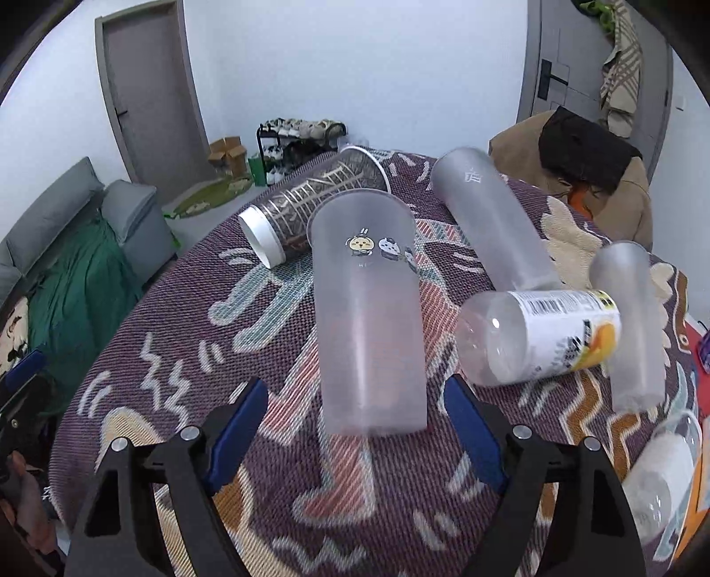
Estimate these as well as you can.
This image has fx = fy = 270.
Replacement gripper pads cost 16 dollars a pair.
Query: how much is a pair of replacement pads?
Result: 16 dollars
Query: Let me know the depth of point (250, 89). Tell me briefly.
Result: The range from the camera to point (250, 89) is 1.507 metres.
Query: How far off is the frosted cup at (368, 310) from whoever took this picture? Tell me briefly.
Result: The estimated depth of the frosted cup at (368, 310) from the camera is 0.146 metres.
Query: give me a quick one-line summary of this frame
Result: A gripper is facing several cups and containers on a table with a patterned purple cloth, in a room with a sofa and grey doors.
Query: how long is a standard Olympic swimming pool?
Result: 50 metres
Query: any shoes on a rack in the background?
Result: Yes, there are shoes on a small rack by the back wall.
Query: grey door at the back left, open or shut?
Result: shut
